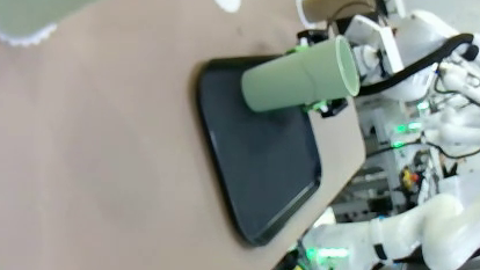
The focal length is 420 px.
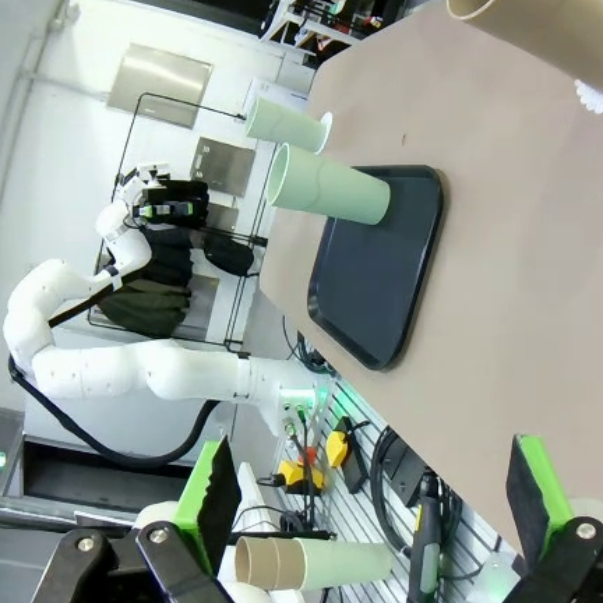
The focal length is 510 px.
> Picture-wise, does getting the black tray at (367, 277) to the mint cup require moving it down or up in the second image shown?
up
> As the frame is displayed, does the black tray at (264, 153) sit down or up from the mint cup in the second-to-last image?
down
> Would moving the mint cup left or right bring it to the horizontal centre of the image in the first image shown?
left
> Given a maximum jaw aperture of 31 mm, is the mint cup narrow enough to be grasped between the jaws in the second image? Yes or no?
no
